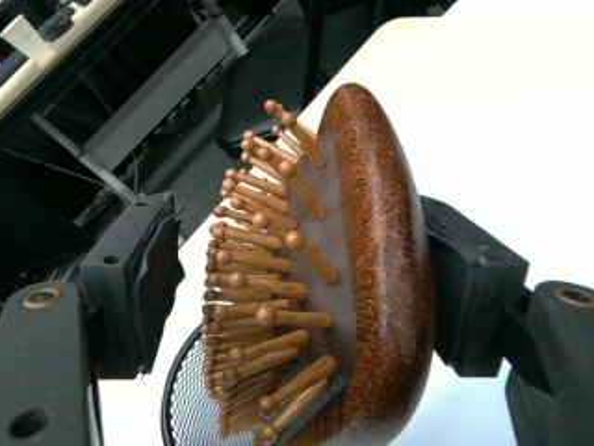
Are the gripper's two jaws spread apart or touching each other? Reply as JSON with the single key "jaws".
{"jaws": "spread apart"}
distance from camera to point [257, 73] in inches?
Approx. 39.7 in.
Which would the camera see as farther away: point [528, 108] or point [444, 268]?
Point [528, 108].
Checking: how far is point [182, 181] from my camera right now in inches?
Approx. 65.5 in.
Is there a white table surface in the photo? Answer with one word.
Yes
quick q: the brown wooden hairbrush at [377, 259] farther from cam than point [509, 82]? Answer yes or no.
No.
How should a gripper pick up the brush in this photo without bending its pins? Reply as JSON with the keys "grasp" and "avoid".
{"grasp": "the smooth, solid edges of the brush", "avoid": "pressing on the pins or the cushion they stand in"}
